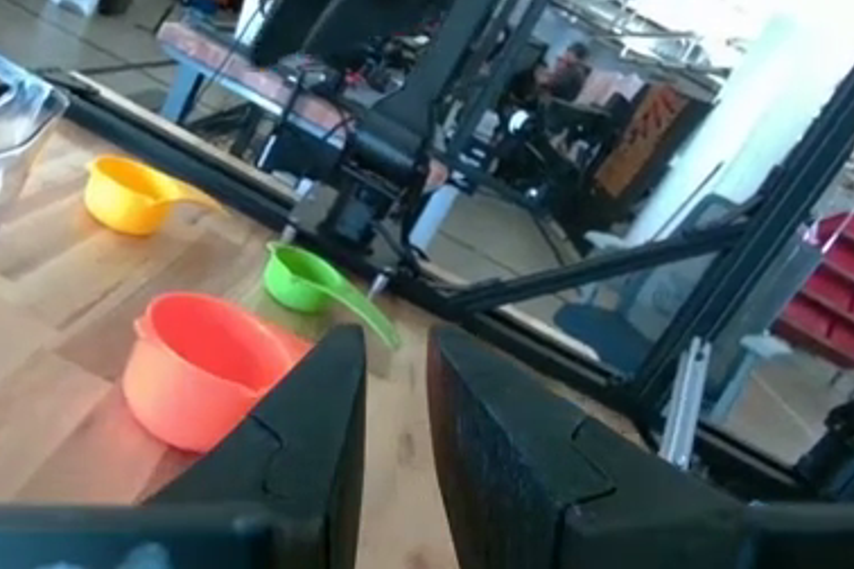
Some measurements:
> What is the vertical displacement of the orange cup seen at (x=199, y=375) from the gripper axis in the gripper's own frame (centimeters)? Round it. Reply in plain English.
Measured in the wrist cam image, the orange cup seen at (x=199, y=375)'s vertical distance from the end effector's aim line is 14 cm down.
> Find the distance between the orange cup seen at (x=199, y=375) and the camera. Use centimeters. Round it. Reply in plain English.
The z-distance from the camera to the orange cup seen at (x=199, y=375) is 36 cm.
